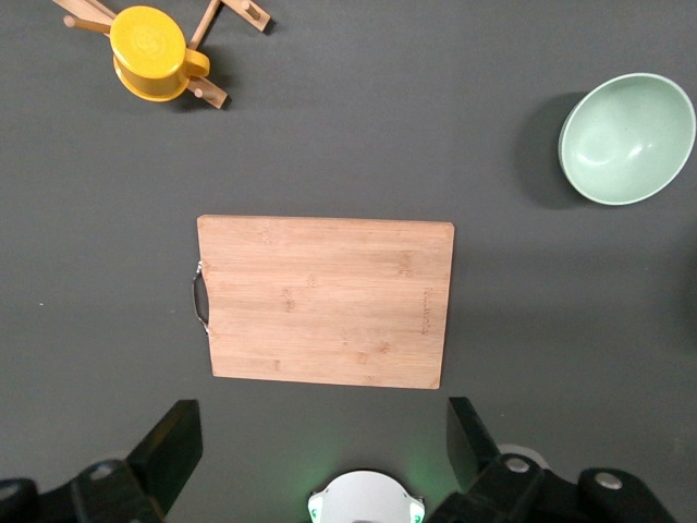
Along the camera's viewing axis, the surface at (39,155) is 21.7 in out.
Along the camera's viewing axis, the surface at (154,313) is 24.0 in out.
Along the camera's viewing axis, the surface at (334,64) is 19.5 in out.
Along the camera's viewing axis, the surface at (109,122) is 21.0 in out.
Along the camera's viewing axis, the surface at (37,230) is 23.0 in out.
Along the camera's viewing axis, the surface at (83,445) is 27.3 in out.
